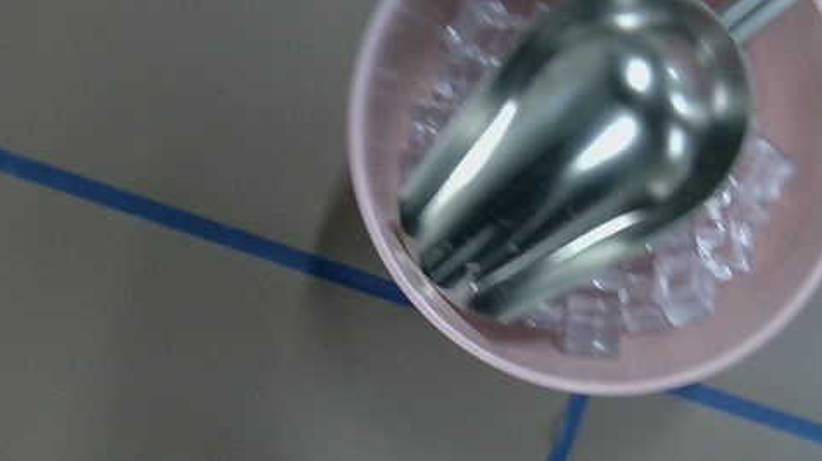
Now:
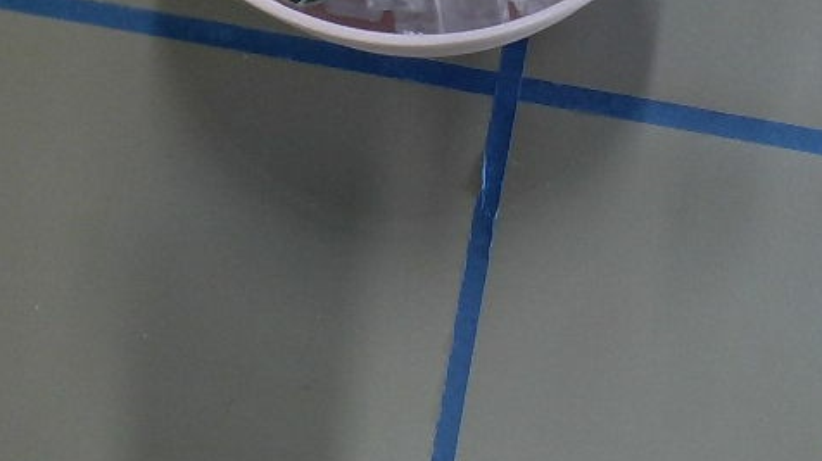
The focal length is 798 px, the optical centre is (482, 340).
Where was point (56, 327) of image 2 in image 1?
out of view
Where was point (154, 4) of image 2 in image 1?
[311, 247]
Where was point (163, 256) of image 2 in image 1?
[282, 458]
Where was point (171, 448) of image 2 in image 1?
out of view
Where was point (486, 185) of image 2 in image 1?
[562, 436]
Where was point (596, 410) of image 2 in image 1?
out of view
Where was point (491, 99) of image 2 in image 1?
hidden
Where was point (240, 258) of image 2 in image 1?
out of view
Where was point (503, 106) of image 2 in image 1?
hidden
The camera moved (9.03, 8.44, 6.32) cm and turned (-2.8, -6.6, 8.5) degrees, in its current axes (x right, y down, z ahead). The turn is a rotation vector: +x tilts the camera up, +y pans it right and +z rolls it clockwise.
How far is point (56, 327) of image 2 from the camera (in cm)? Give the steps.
Same point in image 1: out of view, so can't triangulate
Depth by eye ≈ 33.8 cm
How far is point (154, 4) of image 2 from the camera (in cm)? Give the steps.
Same point in image 1: (311, 247)
Lens distortion: small
With the camera's turn undone = (311, 247) rotated by (2.8, 6.6, -8.5) degrees = (390, 229)
Shift in x = 390 − 154 = 236 px
Pixels from centre = 390 − 482 = -92 px
Depth = (focal length × move right − pixels from centre × move ahead) / shift = (798 × 9.03 − (-92) × 6.32) / 236 = (7205.94 − (-581.44)) / 236 = 7787.38 / 236 = 33.0 cm
